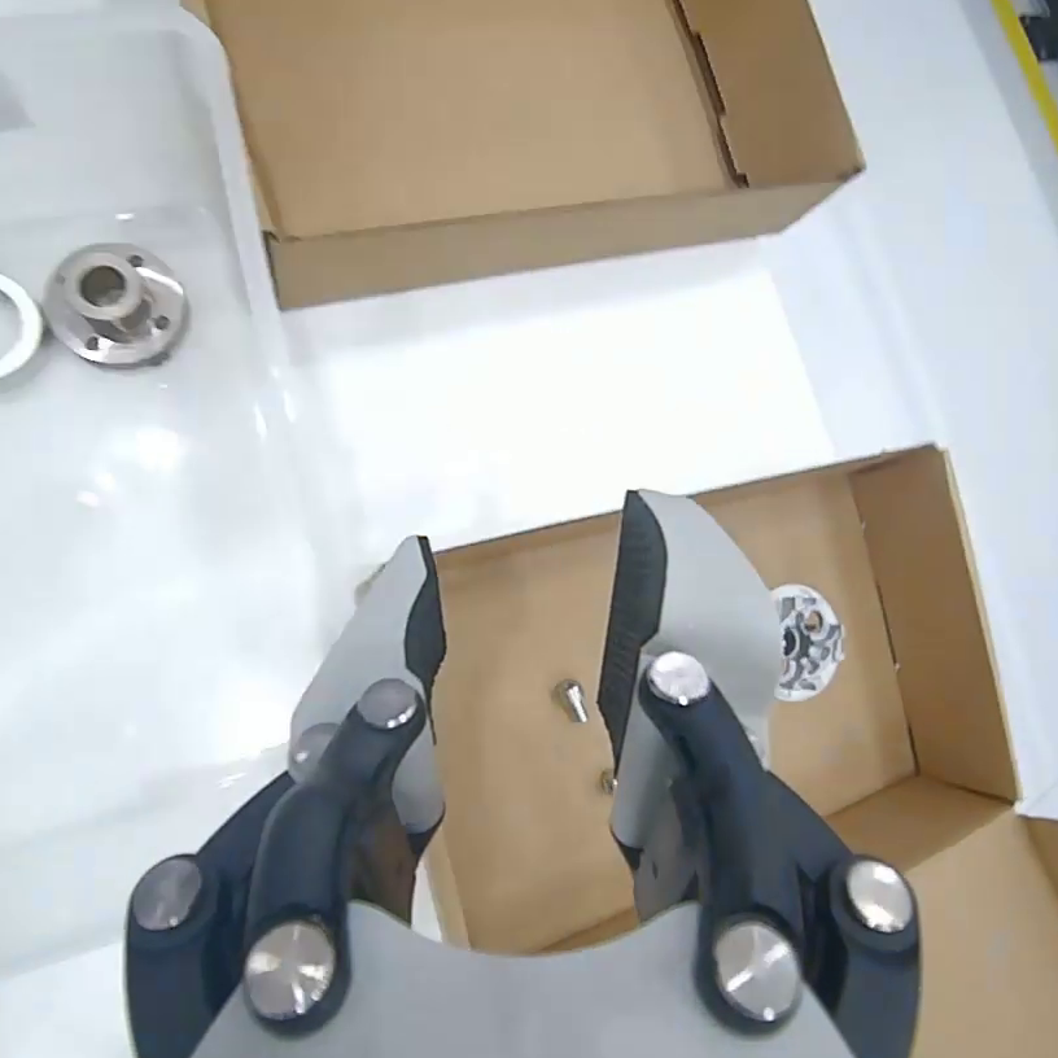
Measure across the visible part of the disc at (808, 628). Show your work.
Actual size ≈ 5.5 cm
Endpoints: (806, 586), (813, 696)
Size in the image = √((813 − 806)² + (696 − 586)²) = 110 px
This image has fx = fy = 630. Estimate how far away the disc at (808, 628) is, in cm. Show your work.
Depth = focal length × actual size ÷ size in the image = 630 × 5.5 ÷ 110 = 31.5 cm
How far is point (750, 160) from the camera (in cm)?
37.9
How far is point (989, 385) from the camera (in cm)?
132.7
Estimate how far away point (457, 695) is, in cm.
31.1
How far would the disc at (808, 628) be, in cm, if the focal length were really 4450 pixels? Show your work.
Depth = focal length × actual size ÷ size in the image = 4450 × 5.5 ÷ 110 = 222.5 cm
